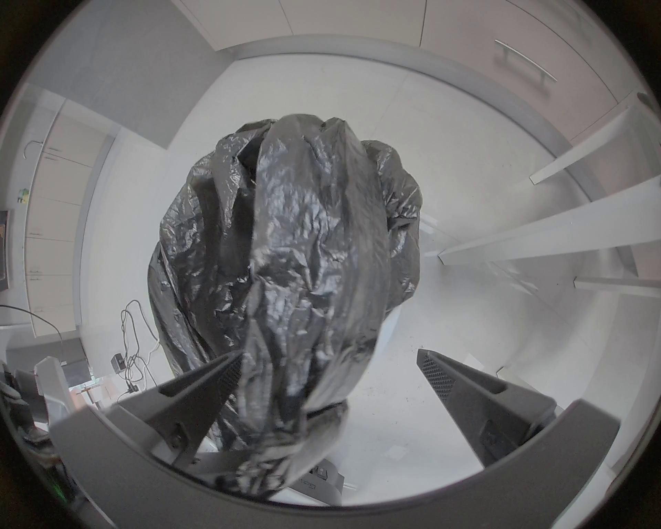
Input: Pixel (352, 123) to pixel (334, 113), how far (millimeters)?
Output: 60 millimeters.
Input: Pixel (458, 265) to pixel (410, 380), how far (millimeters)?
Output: 264 millimeters.
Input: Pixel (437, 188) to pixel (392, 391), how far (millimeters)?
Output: 449 millimeters.
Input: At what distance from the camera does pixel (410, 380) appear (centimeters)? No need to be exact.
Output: 33 centimeters.
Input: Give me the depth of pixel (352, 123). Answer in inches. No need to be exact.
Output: 14 inches.
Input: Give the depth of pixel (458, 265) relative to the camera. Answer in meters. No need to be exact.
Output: 0.32 meters.
